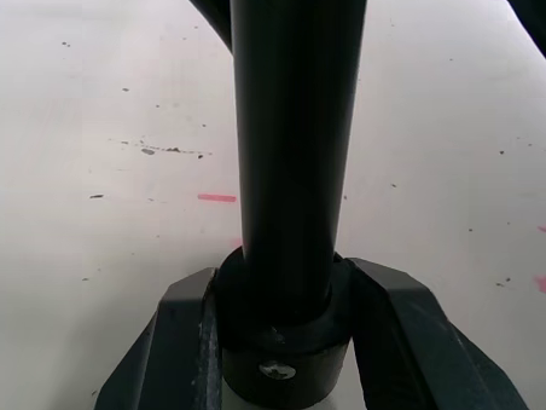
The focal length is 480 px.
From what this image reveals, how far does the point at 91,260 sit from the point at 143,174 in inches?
1.36

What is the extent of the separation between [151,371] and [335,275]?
39 mm

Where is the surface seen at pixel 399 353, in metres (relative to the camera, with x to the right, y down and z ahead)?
(0.017, 0.021, 0.067)

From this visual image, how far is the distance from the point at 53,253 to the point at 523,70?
195 mm

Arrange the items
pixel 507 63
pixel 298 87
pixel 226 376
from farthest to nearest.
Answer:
pixel 507 63, pixel 226 376, pixel 298 87

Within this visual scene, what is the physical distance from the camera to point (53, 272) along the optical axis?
113 millimetres

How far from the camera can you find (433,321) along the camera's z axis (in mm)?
70

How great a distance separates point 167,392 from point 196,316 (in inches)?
0.53

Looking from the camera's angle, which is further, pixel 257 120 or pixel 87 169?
pixel 87 169

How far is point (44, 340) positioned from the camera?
101 millimetres

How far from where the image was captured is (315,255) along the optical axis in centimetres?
7.6

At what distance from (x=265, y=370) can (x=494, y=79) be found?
0.554ft

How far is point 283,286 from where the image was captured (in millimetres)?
78

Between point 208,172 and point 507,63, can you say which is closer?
point 208,172

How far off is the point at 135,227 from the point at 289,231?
2.63 inches

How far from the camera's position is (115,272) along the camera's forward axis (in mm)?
115

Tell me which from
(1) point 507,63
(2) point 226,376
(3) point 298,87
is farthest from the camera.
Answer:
(1) point 507,63

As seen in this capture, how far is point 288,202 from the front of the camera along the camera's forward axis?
0.229 feet

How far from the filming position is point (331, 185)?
7.0 centimetres

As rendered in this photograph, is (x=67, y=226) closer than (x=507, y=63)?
Yes

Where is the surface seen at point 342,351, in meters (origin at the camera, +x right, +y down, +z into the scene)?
(0.012, 0.026, 0.086)

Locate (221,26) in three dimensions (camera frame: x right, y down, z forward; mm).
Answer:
(-8, -28, 77)

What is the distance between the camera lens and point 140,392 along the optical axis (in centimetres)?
6.0
